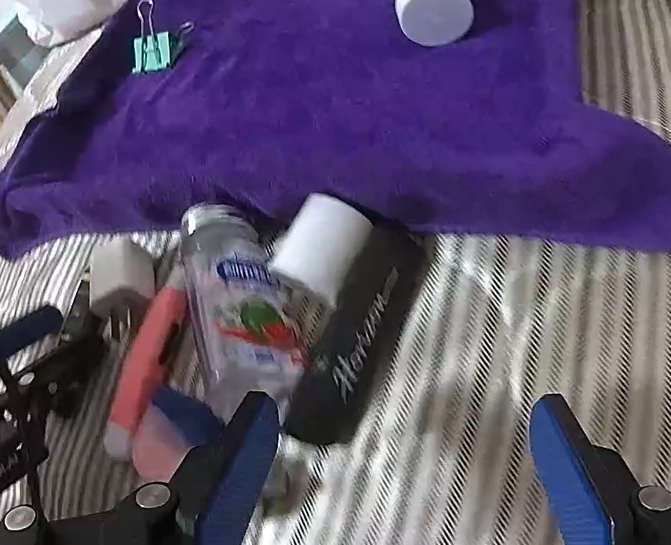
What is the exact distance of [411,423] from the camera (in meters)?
0.151

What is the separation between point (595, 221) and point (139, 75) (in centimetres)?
32.0

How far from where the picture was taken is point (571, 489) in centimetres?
7.7

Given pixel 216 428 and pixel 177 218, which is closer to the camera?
pixel 216 428

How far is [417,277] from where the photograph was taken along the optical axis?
0.564ft

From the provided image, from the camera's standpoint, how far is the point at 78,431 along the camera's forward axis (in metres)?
0.204

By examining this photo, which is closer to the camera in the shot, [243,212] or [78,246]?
[243,212]

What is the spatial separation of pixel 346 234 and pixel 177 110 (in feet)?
0.561

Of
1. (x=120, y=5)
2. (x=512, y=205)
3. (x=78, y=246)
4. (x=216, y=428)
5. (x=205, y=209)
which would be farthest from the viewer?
(x=120, y=5)

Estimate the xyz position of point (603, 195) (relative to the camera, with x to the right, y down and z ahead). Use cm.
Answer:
(8.2, -2.4, 13.1)

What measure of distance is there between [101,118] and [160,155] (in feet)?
0.325

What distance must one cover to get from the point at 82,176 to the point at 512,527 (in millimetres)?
308

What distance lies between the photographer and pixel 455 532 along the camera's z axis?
0.130 meters

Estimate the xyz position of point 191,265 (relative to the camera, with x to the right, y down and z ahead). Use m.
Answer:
(-0.054, -0.003, 0.173)

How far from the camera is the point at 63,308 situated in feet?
0.807

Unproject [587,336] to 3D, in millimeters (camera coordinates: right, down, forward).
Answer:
(82, 21, 141)

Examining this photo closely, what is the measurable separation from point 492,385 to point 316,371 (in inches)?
2.26

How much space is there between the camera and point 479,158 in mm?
140

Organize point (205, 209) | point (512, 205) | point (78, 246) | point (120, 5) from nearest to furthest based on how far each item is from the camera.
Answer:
point (512, 205) < point (205, 209) < point (78, 246) < point (120, 5)

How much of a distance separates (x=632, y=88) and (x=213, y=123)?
214mm

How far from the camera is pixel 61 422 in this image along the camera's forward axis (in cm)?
21.0

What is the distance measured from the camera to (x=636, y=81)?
0.176 m

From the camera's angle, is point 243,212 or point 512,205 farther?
point 243,212
